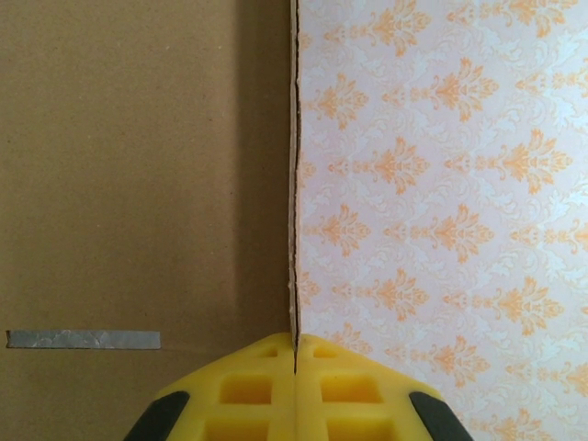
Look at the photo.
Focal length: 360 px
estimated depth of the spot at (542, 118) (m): 0.331
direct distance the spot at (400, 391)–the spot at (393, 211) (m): 0.341
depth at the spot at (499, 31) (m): 0.333
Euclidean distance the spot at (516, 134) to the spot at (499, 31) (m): 0.097
